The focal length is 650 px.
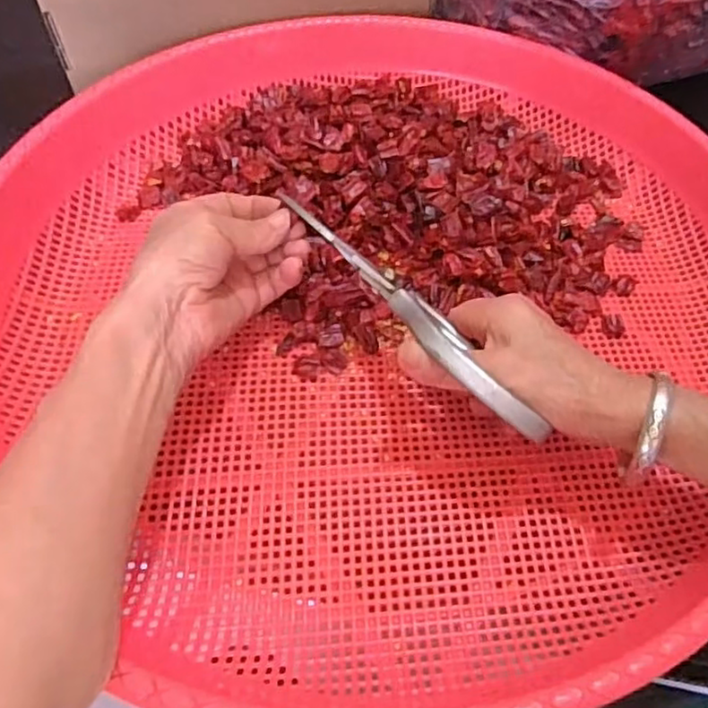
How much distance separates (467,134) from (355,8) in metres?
0.160

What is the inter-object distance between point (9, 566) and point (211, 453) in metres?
0.141

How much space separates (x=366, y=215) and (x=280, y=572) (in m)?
0.238

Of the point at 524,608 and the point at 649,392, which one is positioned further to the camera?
the point at 524,608

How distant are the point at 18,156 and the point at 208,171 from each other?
0.405 ft

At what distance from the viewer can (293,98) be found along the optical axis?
0.545m

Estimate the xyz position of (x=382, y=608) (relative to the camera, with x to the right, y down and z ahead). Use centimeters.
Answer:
(1.6, 12.7, 34.6)

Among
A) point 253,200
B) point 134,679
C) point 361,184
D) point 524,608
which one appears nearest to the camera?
point 134,679

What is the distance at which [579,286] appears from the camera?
0.444 m

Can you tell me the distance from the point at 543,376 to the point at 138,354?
0.639 ft

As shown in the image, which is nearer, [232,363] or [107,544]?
[107,544]

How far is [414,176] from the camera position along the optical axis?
1.561 feet

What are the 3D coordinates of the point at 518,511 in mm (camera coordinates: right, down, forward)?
(93, 87, 367)

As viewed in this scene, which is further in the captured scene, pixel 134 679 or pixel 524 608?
pixel 524 608

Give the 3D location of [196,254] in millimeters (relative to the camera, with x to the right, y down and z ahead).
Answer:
(-79, -52, 338)

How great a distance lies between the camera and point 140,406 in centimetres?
31.6

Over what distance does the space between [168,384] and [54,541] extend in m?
0.087

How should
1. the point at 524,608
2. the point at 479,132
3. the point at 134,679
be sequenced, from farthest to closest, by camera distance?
the point at 479,132 > the point at 524,608 > the point at 134,679

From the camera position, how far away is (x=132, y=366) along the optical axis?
31.8 cm

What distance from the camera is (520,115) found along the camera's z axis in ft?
1.774

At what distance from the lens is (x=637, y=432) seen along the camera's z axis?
1.003 ft

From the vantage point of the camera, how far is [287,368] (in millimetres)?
419

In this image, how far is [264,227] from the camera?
1.265 ft
